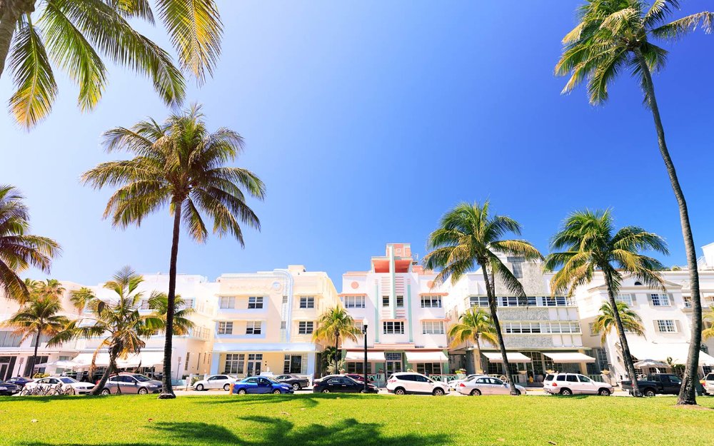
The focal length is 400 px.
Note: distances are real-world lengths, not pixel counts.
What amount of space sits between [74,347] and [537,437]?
4674cm

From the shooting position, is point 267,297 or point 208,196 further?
point 267,297

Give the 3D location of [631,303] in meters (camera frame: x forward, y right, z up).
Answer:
(39.34, 27.11, -7.97)

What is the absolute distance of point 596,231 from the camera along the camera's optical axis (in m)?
24.4

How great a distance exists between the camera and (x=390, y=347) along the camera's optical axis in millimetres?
40500

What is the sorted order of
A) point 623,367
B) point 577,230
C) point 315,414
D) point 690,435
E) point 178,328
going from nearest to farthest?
point 690,435 < point 315,414 < point 577,230 < point 178,328 < point 623,367

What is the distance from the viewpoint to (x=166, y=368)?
17.6 metres

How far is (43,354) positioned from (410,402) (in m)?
43.2

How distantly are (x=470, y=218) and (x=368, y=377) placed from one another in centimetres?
1712

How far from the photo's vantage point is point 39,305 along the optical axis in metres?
35.2

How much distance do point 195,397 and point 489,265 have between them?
1942cm

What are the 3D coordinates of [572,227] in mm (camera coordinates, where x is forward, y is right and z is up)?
(25891, 13990, -325)

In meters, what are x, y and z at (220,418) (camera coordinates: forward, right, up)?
(11.27, -3.85, -5.54)

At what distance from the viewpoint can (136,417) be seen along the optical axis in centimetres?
1119

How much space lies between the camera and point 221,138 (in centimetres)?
1973

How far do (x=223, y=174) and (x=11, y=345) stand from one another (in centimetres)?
3969

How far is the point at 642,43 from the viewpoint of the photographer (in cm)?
1642

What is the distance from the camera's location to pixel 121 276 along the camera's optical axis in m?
25.5

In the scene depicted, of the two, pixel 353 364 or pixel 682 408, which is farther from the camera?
pixel 353 364

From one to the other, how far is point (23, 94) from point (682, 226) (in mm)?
21301

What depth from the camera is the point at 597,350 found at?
40.8 m

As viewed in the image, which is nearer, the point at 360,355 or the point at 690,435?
the point at 690,435

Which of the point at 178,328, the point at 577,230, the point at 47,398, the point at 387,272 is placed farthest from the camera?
the point at 387,272
